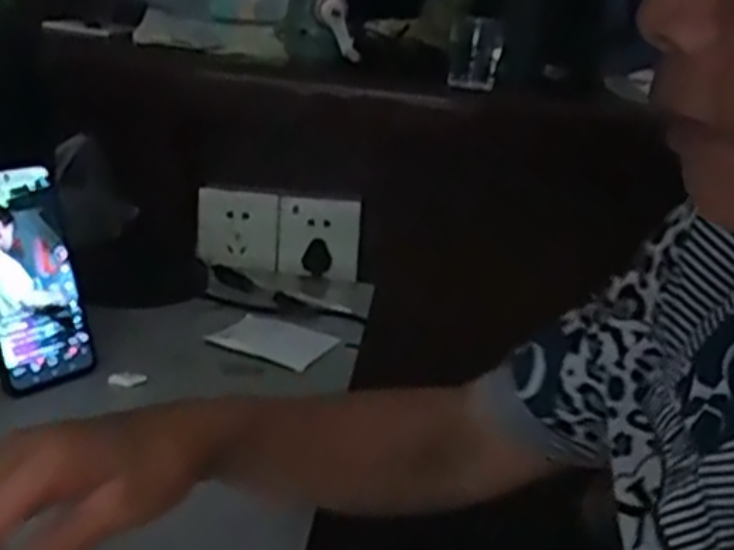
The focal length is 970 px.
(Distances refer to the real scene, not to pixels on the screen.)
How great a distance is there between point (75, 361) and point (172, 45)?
1.250ft

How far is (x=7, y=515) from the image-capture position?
412 millimetres

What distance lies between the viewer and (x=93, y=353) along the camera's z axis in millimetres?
765

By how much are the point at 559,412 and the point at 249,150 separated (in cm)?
61.8

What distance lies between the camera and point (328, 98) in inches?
41.07

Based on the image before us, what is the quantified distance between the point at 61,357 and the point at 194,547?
267 mm

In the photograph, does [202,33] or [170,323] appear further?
[202,33]

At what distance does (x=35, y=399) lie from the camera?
28.41 inches

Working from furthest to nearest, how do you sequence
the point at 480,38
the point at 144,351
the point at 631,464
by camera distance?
the point at 480,38
the point at 144,351
the point at 631,464

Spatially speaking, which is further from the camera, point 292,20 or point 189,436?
point 292,20

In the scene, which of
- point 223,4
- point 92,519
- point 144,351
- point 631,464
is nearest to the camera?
point 92,519

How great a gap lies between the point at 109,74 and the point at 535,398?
0.642m

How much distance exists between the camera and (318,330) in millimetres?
894

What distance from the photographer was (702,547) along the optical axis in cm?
41.2

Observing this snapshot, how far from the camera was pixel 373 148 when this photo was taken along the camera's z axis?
1068mm

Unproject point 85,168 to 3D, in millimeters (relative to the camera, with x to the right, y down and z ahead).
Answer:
(-291, -110, 1007)

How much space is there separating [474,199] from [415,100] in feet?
0.469

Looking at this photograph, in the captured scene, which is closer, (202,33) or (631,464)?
(631,464)

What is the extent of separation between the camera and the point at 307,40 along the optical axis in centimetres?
99.0

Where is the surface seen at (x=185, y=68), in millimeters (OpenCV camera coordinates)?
(-194, -221, 1041)

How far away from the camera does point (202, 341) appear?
83.3 centimetres

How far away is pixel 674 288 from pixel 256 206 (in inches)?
24.68

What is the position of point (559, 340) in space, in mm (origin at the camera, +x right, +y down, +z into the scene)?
(111, 38, 555)
